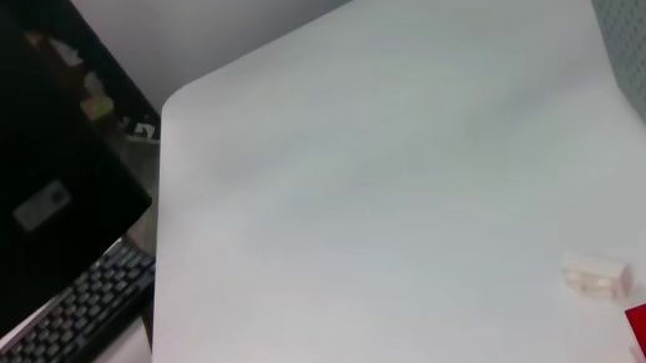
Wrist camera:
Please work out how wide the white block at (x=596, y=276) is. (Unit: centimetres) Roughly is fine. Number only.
2

